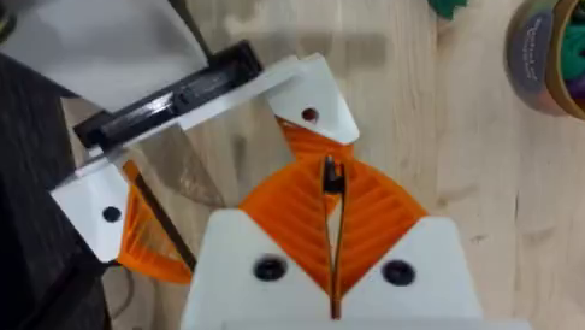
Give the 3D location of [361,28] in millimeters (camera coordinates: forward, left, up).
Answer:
(415, -66, 131)

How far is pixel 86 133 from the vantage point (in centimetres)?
23.7

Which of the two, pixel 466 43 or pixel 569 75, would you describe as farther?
pixel 466 43

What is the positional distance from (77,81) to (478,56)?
1.214ft

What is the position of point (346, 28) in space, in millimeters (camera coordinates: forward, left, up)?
(414, -51, 130)

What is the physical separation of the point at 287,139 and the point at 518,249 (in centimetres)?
35.7

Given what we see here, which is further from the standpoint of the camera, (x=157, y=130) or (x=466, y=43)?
(x=466, y=43)

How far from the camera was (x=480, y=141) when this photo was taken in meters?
0.45

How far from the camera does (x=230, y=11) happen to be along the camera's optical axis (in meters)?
0.41

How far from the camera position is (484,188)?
465mm

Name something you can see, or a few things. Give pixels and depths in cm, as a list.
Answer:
- white holder [318,87]: 24.8 cm

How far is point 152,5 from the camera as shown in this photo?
179 mm

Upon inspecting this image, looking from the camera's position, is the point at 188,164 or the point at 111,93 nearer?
the point at 111,93

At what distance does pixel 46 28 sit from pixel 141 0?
1.38 inches

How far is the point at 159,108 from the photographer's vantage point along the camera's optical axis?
23.7cm

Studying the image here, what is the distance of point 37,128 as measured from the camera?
1.25 metres

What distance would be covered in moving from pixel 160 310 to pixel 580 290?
1.585ft

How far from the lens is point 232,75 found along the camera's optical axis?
23.4 centimetres
